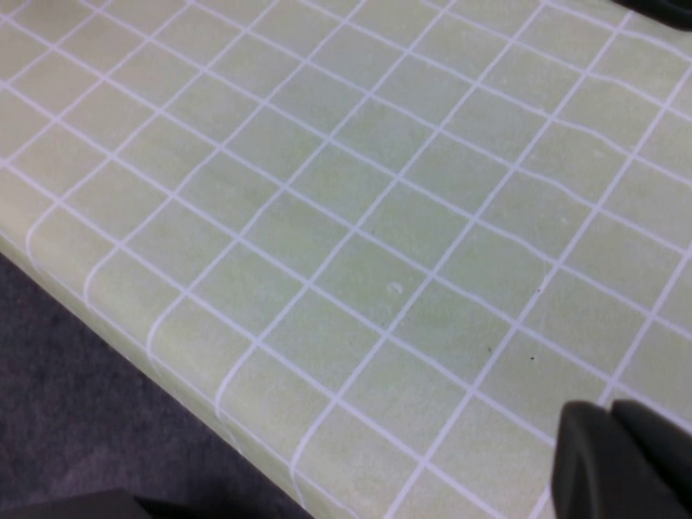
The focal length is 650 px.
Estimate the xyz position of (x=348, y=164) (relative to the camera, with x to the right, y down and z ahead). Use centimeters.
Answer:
(0.3, -6.0, 36.1)

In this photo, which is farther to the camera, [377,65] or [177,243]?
[377,65]

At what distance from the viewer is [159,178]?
366 mm

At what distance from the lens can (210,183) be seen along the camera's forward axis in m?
0.36

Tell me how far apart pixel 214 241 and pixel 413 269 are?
10.5 cm

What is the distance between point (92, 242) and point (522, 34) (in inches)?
10.89

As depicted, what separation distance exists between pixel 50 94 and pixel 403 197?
22.7 cm

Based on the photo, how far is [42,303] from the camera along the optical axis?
3.920 feet

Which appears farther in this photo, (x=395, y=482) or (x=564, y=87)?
(x=564, y=87)

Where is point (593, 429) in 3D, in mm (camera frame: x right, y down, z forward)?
(38, 24, 102)

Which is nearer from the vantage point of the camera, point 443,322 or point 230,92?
point 443,322

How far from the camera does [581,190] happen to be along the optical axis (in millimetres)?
343

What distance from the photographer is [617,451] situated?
95mm

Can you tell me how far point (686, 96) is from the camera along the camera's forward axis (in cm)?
36.6

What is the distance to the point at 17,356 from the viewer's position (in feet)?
3.78

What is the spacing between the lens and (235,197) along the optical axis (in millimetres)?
357

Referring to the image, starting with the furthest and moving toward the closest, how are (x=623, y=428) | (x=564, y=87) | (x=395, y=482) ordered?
1. (x=564, y=87)
2. (x=395, y=482)
3. (x=623, y=428)

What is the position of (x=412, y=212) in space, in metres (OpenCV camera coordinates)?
(0.036, -0.032, 0.344)

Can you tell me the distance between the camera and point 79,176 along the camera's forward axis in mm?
370

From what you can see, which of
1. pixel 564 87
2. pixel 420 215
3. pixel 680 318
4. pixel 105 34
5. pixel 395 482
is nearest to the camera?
pixel 395 482

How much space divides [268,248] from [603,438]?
0.26m

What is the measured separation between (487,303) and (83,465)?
0.93 metres

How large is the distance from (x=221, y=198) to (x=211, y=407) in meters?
0.11
